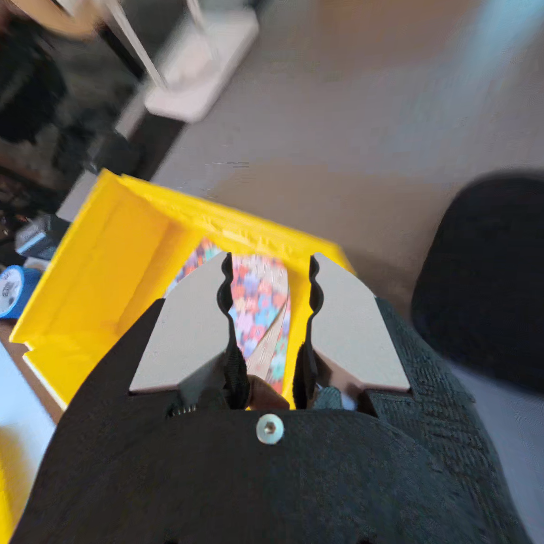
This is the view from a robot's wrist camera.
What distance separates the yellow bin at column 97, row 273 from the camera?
28.7 centimeters.
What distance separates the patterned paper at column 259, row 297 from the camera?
26.4 centimeters.
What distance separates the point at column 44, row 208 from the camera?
151.7 centimeters.
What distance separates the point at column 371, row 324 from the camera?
8.0 centimeters.
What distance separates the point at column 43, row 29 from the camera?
101.6 centimeters.
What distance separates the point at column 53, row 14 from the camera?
25.4 centimeters.
